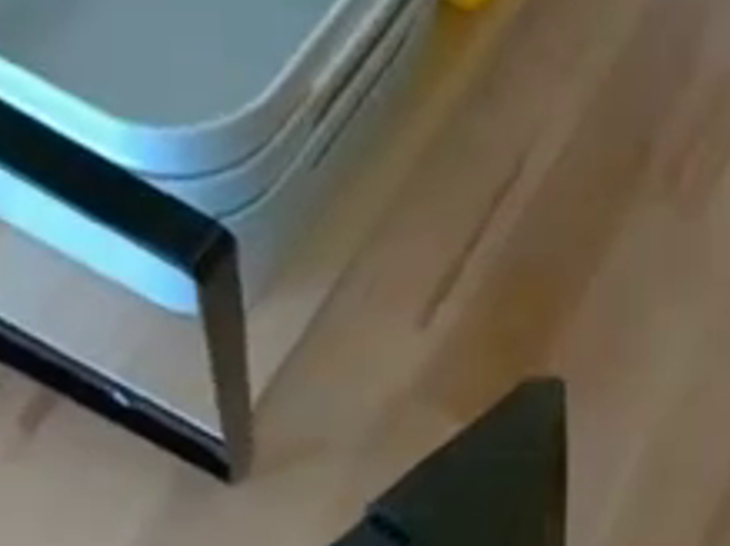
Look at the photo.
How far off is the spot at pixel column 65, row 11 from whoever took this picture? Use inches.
14.3 in
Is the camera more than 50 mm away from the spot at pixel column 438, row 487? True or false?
true
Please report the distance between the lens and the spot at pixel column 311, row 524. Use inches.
14.2 in
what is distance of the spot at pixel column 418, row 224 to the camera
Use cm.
40.2 cm
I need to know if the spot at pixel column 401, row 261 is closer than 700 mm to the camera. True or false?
true
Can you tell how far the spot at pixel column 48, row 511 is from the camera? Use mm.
359 mm
